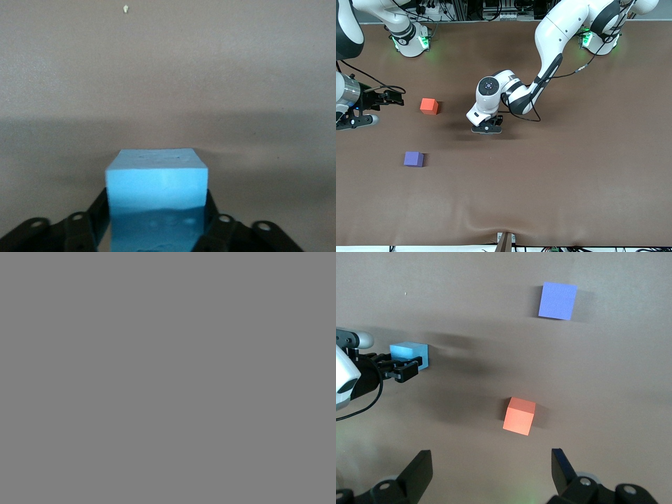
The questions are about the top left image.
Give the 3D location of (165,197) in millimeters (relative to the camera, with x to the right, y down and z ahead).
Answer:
(-2, 43, 126)

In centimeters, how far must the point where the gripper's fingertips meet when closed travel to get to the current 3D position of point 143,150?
4.6

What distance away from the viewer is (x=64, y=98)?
0.159 m

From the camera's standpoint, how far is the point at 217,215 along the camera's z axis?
0.117 metres

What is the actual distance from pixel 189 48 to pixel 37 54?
11.8cm

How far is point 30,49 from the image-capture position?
15.2 cm

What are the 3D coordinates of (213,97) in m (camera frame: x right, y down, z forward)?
(0.038, -0.027, 0.176)

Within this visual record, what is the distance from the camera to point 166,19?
0.163m

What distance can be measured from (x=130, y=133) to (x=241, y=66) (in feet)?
0.367

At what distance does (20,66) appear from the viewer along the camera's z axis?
6.06 inches

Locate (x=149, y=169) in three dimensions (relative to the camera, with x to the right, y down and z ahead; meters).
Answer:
(-0.012, 0.025, 0.122)

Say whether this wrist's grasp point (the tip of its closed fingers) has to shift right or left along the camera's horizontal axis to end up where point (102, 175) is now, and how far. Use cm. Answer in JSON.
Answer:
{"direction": "left", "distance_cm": 4.6}

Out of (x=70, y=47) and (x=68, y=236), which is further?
(x=70, y=47)

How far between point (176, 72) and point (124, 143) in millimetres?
74

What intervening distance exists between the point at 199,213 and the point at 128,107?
97 mm

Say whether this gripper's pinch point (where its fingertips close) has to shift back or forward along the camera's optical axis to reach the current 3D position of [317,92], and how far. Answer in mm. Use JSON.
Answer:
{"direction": "forward", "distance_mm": 21}

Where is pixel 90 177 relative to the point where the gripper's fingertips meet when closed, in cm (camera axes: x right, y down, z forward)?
(-5.6, -2.1, 0.6)

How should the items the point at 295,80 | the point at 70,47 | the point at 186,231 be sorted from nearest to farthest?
the point at 186,231
the point at 70,47
the point at 295,80

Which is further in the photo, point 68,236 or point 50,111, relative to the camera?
point 50,111

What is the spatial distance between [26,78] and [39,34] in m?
0.034

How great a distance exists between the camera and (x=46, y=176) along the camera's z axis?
16.6 centimetres

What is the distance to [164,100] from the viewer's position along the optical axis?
17.1 cm

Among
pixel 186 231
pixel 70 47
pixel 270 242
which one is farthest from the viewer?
pixel 70 47

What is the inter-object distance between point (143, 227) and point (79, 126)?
0.091m

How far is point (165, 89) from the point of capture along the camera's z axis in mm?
170

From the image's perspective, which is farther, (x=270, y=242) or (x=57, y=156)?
(x=57, y=156)

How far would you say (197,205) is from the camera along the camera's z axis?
0.424 ft
